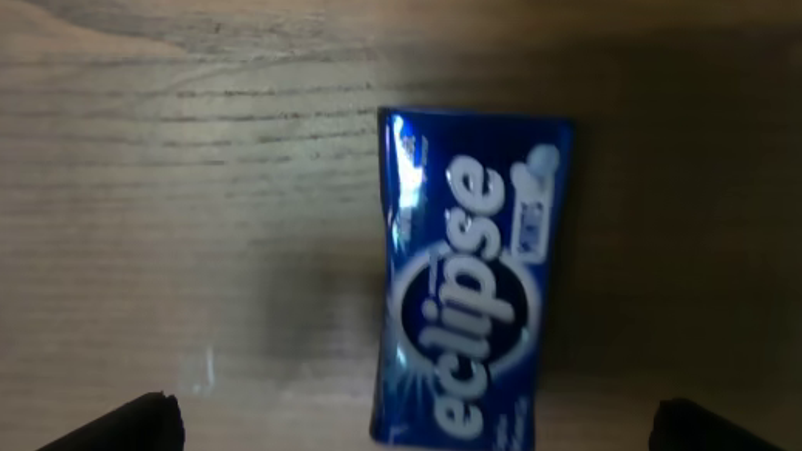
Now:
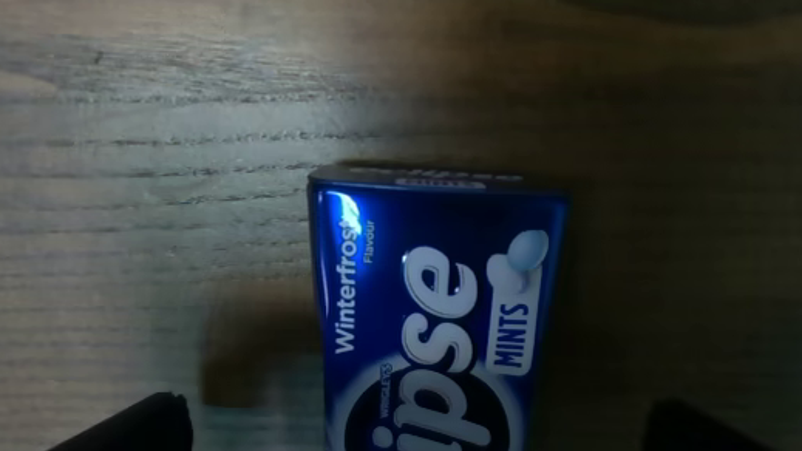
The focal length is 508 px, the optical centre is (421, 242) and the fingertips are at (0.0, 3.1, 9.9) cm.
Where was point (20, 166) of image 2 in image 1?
[155, 111]
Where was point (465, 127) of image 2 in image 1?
[496, 79]
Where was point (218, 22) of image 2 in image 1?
out of view
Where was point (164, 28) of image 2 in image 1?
[268, 5]
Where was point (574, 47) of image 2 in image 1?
[582, 13]
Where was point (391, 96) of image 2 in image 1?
[438, 55]
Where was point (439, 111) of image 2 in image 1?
[475, 66]
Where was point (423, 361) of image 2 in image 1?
[461, 247]
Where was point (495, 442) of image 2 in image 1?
[517, 318]
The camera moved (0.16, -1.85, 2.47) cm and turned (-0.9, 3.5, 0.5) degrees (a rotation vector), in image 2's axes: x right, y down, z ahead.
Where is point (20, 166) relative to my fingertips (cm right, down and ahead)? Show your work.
In image 1: (155, 111)
Lens distortion: small
Without the rotation = (155, 111) rotated by (0.9, -3.5, -0.5) degrees = (112, 100)
Parallax in x = 112 - 20 = 92 px
Pixels from centre = 112 - 421 = -309 px
Depth = (focal length · move right - pixels from centre · move ahead) / parallax = (508 · 0.16 - (-309) · 2.47) / 92 = (81.28 - (-763.23)) / 92 = 844.51 / 92 = 9.2 cm
Right of the camera = (x - centre x) · depth / focal length = (20 - 421) · 9.2 / 508 = -7.3 cm
Down from the camera = (y - centre y) · depth / focal length = (166 - 242) · 9.2 / 508 = -1.4 cm
From the fingertips = (right, down, depth) - fingertips = (-7.3, -1.4, 9.2) - (0.0, 3.1, 9.9) = (-7.3, -4.5, -0.7) cm
If I closed now, would that point be between the fingertips? no
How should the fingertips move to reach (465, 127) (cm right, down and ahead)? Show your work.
In image 1: (496, 79)
Lens distortion: small
Without the rotation = (496, 79) rotated by (0.9, -3.5, -0.5) degrees = (463, 71)
Parallax in y = 71 - 127 = -56 px
Pixels from centre = 71 - 242 = -171 px
Depth = (focal length · move down - pixels from centre · move ahead) / parallax = (508 · (-1.85) - (-171) · 2.47) / (-56) = (-939.8 - (-422.37)) / (-56) = -517.43 / (-56) = 9.2 cm
Right of the camera = (x - centre x) · depth / focal length = (465 - 421) · 9.2 / 508 = 0.8 cm
Down from the camera = (y - centre y) · depth / focal length = (127 - 242) · 9.2 / 508 = -2.1 cm
From the fingertips = (right, down, depth) - fingertips = (0.8, -2.1, 9.2) - (0.0, 3.1, 9.9) = (0.8, -5.2, -0.7) cm
If I closed now, would that point be between the fingertips? no
